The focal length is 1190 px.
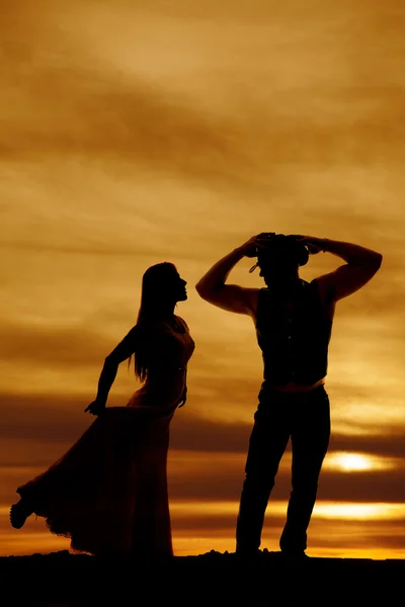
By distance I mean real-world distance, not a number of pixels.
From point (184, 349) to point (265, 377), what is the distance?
111cm

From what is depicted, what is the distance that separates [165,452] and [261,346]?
163 centimetres

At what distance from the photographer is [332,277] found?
10.4 m

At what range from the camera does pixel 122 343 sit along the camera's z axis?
10992 mm

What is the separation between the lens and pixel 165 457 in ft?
37.1

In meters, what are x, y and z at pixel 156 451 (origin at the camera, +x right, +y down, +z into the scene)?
(-0.43, 1.40, 11.23)

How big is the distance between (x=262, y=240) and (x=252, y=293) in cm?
48

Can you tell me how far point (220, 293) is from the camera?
10633 mm

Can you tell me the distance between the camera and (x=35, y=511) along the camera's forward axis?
11164 mm

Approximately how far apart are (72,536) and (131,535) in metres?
0.55

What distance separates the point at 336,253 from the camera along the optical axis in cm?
1056

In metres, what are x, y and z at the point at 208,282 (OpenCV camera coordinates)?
(0.05, -0.19, 10.65)

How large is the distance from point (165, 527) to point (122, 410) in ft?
4.17

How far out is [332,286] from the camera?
34.1ft

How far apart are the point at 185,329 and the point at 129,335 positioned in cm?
65

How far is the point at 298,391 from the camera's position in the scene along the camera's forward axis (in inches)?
406

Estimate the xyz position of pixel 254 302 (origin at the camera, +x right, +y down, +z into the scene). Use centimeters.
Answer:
(46, 0, 1046)

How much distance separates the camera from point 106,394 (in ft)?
35.7
